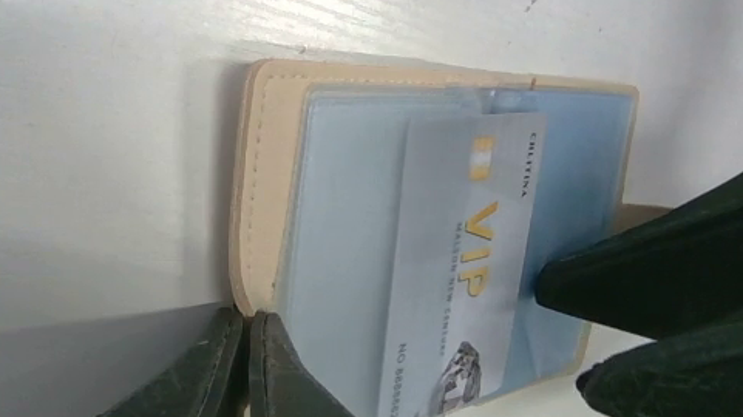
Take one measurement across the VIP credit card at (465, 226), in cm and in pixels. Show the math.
Physical size ≈ 8.7 cm
Edges: (446, 412), (477, 114)
Apparent size = sqrt((477 - 446)^2 + (412 - 114)^2) = 300 px
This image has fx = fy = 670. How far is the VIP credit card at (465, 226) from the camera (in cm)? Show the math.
Distance from the camera = focal length * physical size / apparent size = 670 * 8.7 / 300 = 19.4 cm
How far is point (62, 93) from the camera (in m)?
0.119
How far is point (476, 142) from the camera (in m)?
0.176
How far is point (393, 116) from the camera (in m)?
0.156
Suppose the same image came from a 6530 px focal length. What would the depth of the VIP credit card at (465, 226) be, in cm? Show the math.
Distance from the camera = focal length * physical size / apparent size = 6530 * 8.7 / 300 = 189.4 cm
